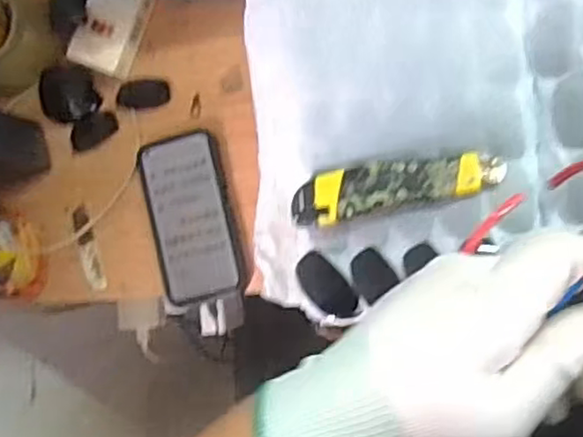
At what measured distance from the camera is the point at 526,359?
0.22 meters

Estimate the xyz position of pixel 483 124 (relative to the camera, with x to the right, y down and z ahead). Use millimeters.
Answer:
(146, -72, 477)

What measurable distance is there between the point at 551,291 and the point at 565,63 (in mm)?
304

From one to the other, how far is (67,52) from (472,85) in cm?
42.6

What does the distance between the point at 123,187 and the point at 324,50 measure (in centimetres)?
28.7

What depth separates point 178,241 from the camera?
661mm

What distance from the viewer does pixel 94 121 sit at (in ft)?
2.44

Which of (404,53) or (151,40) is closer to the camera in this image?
(404,53)

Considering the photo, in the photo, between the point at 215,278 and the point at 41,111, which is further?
the point at 41,111

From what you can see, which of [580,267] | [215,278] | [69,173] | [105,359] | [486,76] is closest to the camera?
[580,267]

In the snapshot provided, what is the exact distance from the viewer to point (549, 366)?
0.719 feet

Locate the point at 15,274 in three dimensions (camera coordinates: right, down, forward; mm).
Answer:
(-253, 54, 678)

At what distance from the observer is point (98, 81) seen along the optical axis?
0.71 meters

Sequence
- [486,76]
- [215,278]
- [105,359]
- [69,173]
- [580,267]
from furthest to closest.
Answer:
1. [105,359]
2. [69,173]
3. [215,278]
4. [486,76]
5. [580,267]

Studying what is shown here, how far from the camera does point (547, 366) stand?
0.22 m

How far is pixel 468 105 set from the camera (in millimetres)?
479

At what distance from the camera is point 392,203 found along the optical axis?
47.4 cm

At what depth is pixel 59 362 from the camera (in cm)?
90.8

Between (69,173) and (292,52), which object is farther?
(69,173)

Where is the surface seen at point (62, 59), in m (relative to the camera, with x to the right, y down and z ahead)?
(-0.226, -0.162, 0.728)

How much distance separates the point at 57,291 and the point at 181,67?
25.6cm

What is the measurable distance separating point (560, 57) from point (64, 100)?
1.667ft
